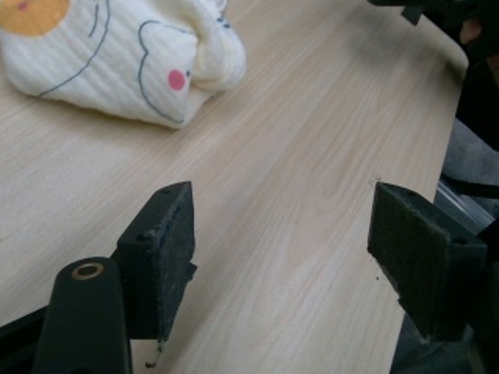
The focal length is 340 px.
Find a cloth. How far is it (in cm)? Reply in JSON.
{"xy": [135, 58], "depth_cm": 14.8}
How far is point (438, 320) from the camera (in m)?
0.073
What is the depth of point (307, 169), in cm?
20.5
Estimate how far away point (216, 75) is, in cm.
17.1
